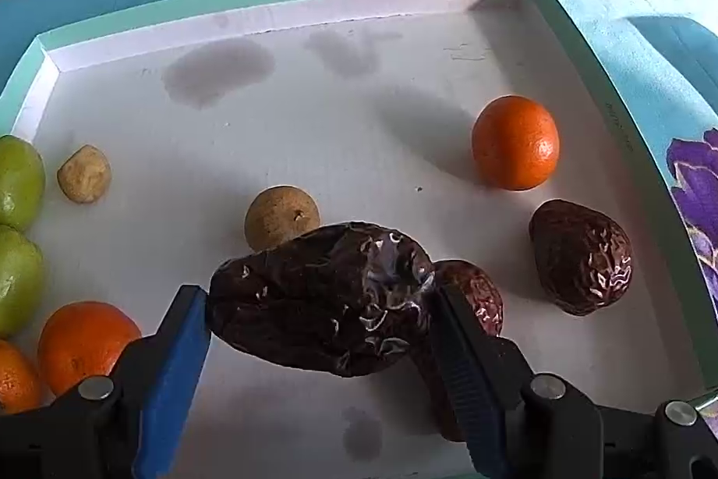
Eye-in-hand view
Suppose the photo fades out column by column, beginning on the left. Is the orange at (514, 138) gone before the middle of the picture?
No.
Suppose the dark wrinkled date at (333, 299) were placed in the orange at (514, 138)'s spot. Would it appear larger in the camera image than it does now?
No.
In a mirrored copy of this image, which would be further left, the round brown fruit at (281, 212) or the orange at (514, 138)?
The orange.
